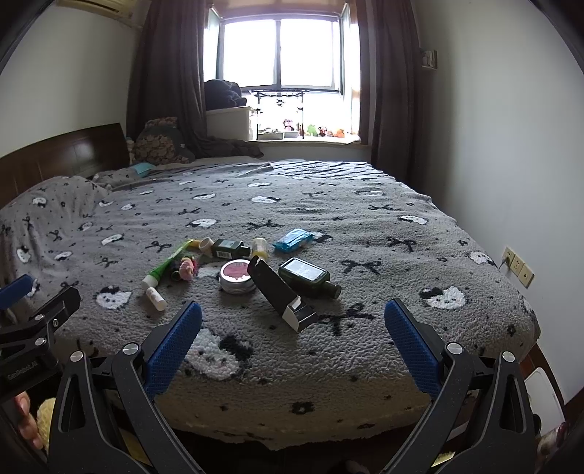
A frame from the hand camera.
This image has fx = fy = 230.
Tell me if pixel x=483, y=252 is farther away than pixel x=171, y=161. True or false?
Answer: false
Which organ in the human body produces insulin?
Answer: The pancreas
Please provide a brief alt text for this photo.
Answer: Small assorted objects on a patterned bed
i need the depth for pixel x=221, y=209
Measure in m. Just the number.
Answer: 0.684
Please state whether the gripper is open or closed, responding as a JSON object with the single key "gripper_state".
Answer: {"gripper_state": "open"}
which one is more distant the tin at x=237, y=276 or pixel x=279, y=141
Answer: pixel x=279, y=141
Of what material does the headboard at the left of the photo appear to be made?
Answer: The headboard appears to be made of dark wood or a wood-like material.
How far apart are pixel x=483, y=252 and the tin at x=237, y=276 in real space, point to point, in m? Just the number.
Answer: 0.601
